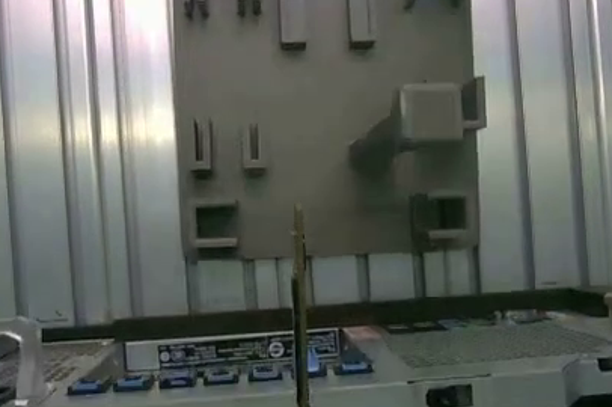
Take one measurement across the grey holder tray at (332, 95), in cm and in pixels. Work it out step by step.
Physical span ≈ 20.2 cm
Edges: (175, 104), (482, 89)
Apparent span = sqrt((482 - 175)^2 + (104 - 89)^2) = 307 px
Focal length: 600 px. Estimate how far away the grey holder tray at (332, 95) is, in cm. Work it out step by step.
Distance from the camera = focal length * physical span / apparent span = 600 * 20.2 / 307 = 39.5 cm
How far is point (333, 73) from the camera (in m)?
0.412
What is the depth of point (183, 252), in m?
0.413
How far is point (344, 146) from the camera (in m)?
0.412
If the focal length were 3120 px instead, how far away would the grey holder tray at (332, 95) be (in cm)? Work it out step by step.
Distance from the camera = focal length * physical span / apparent span = 3120 * 20.2 / 307 = 205.3 cm
